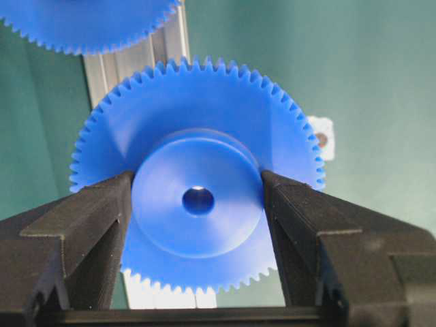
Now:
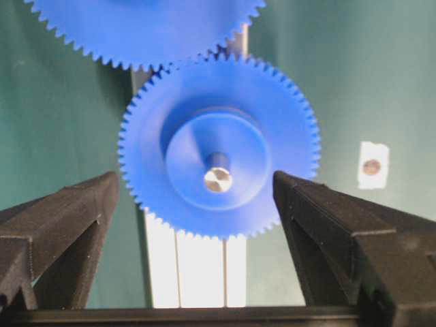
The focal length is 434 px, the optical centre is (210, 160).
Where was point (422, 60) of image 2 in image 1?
[352, 36]
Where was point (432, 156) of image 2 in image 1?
[374, 126]
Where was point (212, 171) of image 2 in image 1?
moved
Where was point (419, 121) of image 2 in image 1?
[358, 94]
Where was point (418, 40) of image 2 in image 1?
[345, 18]
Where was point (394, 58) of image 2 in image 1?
[325, 36]
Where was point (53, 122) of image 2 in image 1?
[25, 117]
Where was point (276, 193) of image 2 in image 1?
on the gripper
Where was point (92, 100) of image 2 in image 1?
[58, 93]
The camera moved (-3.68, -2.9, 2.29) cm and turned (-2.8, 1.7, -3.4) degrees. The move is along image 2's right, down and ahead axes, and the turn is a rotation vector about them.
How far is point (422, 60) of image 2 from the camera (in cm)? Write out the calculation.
In image 1: (352, 36)
Lens distortion: small
Without the rotation = (352, 36) rotated by (2.8, -1.7, 3.4) degrees = (348, 22)
Parallax in x = 348 - 422 = -74 px
Pixels from centre = 348 - 210 = 138 px
Depth = (focal length * move right - pixels from centre * move ahead) / parallax = (434 * (-3.68) - 138 * 2.29) / (-74) = (-1597.12 - 316.02) / (-74) = -1913.14 / (-74) = 25.9 cm
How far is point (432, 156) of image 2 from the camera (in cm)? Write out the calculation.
In image 1: (374, 126)
Lens distortion: small
Without the rotation = (374, 126) rotated by (2.8, -1.7, 3.4) degrees = (362, 114)
Parallax in x = 362 - 432 = -70 px
Pixels from centre = 362 - 210 = 152 px
Depth = (focal length * move right - pixels from centre * move ahead) / parallax = (434 * (-3.68) - 152 * 2.29) / (-70) = (-1597.12 - 348.08) / (-70) = -1945.2 / (-70) = 27.8 cm
